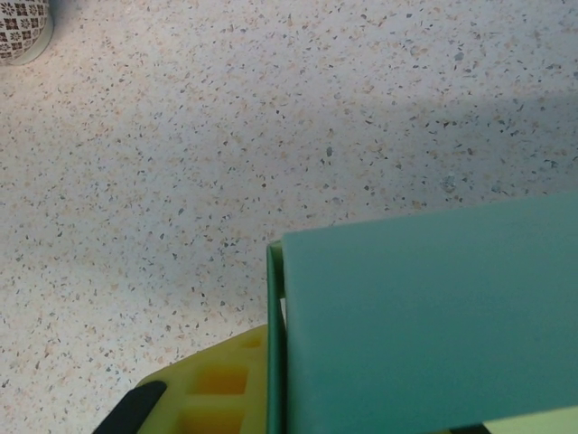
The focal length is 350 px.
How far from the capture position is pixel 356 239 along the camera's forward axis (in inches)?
2.61

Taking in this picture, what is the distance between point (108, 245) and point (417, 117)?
19.9 cm

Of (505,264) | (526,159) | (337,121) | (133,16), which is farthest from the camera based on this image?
(133,16)

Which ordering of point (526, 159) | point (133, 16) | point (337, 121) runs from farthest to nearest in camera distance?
point (133, 16), point (337, 121), point (526, 159)

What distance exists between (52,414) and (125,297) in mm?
80

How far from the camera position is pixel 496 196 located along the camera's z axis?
0.168 metres

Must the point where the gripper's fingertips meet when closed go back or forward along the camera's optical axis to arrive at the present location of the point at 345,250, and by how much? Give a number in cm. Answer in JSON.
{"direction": "back", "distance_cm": 2.9}

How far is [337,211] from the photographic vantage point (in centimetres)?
18.7

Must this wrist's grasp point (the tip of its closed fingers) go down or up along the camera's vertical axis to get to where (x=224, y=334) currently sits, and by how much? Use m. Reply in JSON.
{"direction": "down", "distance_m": 0.030}

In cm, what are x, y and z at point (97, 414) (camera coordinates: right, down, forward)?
(-11.0, 11.3, 19.9)

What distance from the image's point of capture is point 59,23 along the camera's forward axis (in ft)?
0.913

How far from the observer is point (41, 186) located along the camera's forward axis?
247 millimetres

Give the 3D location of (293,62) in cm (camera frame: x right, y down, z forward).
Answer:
(0.3, -9.4, 21.4)

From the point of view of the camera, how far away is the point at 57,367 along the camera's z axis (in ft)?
0.698

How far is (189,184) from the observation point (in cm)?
21.5

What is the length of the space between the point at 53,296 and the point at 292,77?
20.5cm

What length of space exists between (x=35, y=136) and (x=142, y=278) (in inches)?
5.83

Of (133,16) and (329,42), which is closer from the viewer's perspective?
(329,42)

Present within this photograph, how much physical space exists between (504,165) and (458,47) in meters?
0.070

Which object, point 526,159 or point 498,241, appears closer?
point 498,241

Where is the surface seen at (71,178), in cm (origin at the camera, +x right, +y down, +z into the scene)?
(-15.0, -2.6, 24.1)

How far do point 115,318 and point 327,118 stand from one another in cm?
17.2

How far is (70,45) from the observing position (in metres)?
0.269

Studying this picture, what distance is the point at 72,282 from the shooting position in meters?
0.223

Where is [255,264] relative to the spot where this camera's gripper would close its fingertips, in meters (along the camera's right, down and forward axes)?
(-0.020, -0.008, 0.100)

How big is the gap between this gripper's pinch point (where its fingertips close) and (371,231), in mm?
43

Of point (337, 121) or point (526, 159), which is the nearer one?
point (526, 159)
